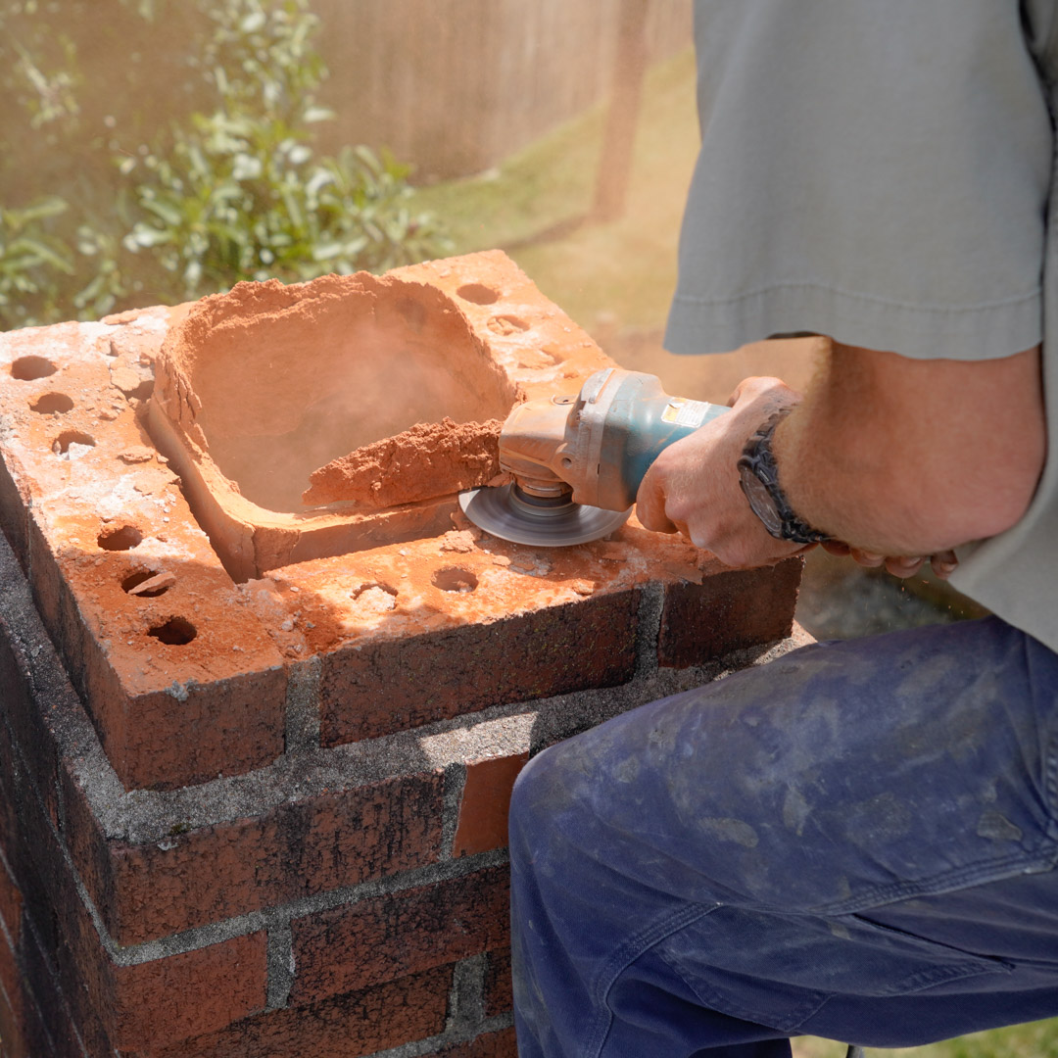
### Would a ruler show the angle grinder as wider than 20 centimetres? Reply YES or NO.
NO

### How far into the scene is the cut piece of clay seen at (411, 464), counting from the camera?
122.9 centimetres

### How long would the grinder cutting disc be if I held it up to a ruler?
10.9 centimetres

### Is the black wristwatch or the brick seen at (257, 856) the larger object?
The brick

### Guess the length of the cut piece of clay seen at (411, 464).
13.5 centimetres

